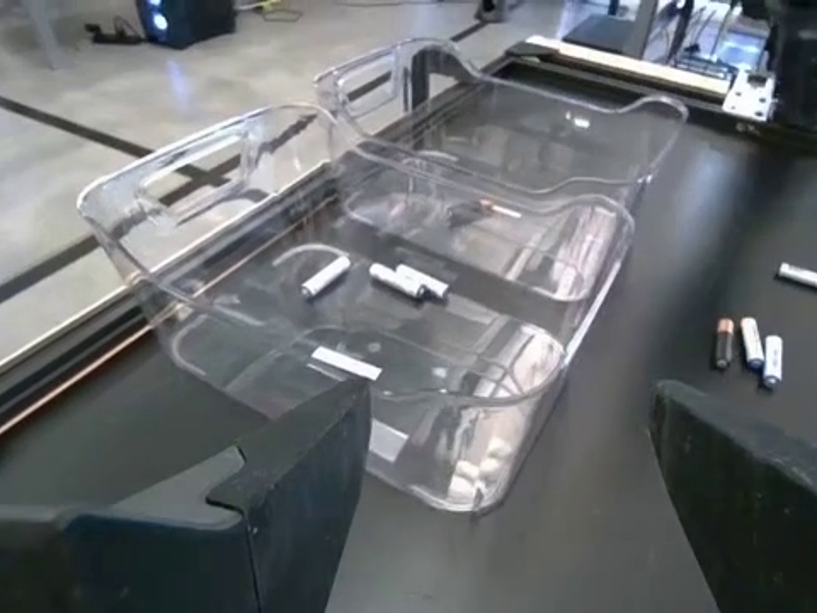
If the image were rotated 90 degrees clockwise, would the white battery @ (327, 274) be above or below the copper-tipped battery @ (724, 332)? Above
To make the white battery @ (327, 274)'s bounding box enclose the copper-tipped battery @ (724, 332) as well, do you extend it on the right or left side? Right
